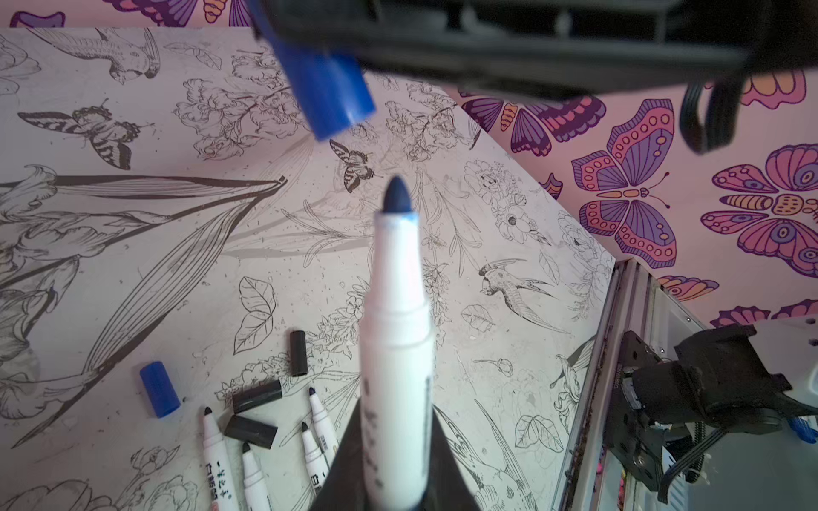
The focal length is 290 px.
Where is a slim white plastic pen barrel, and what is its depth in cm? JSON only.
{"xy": [257, 495], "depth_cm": 19.3}
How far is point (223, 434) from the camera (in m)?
0.210
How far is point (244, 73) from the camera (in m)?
0.410
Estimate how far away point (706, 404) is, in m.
0.295
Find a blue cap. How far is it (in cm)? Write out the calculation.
Location: (157, 384)
Endpoints: (149, 364), (169, 413)
Apparent size = √((169 - 149)² + (413 - 364)²) = 53 px
Actual size ≈ 3.5 cm
Depth = focal length · actual size / apparent size = 290 · 3.5 / 53 = 19.2 cm
